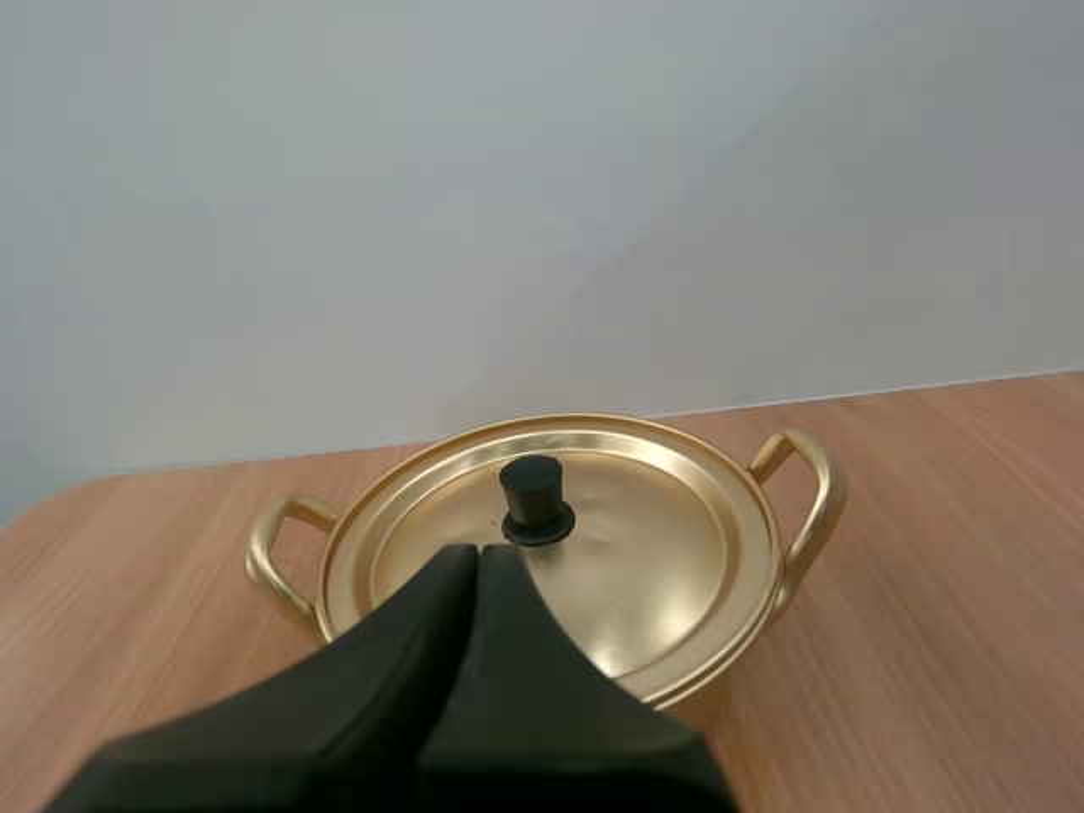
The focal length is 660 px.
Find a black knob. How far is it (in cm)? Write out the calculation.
Location: (539, 517)
Opposite edges: (536, 456), (539, 544)
Size in pixels = √((539 - 536)² + (544 - 456)²) = 88 px
True size ≈ 3.0 cm
Distance from the camera = focal length × true size / size in pixels = 660 × 3.0 / 88 = 22.5 cm
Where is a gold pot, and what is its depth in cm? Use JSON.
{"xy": [671, 571], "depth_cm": 20.8}
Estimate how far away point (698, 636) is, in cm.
18.3
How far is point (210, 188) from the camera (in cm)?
35.5
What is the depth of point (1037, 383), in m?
0.430
